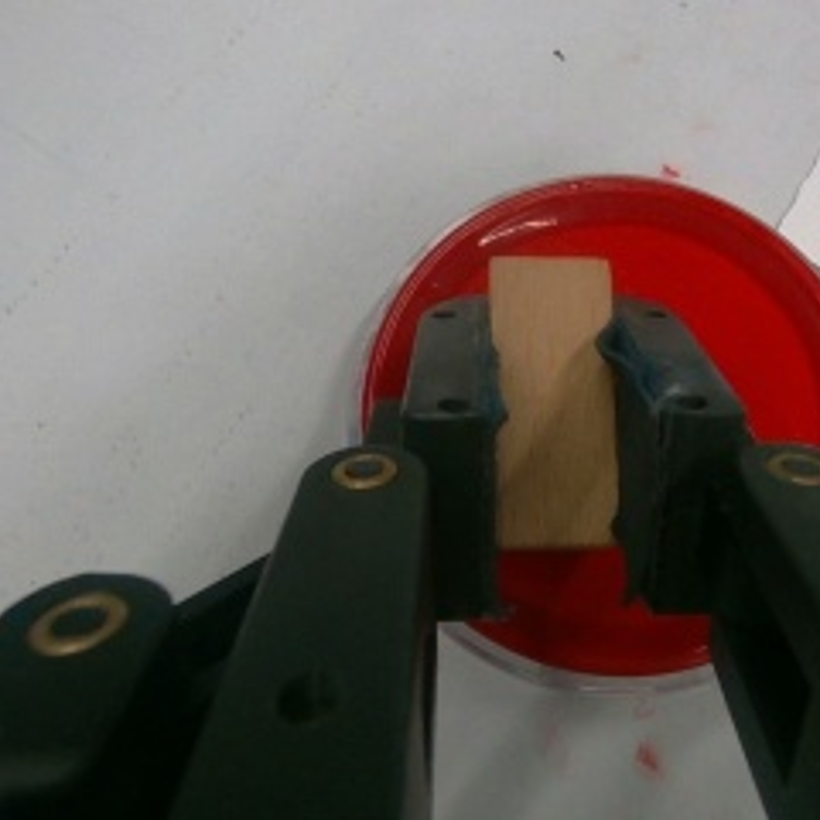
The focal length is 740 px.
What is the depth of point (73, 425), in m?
0.125
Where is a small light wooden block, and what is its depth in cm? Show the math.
Location: (548, 292)
Endpoints: (549, 263), (559, 549)
Size in the image = sqrt((559 - 549)^2 + (549 - 263)^2) = 286 px
Physical size ≈ 3.9 cm
Depth = focal length * physical size / size in the image = 740 * 3.9 / 286 = 10.1 cm
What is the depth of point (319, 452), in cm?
12.4
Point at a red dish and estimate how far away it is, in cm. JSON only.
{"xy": [698, 261], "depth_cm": 11.9}
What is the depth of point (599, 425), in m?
0.100
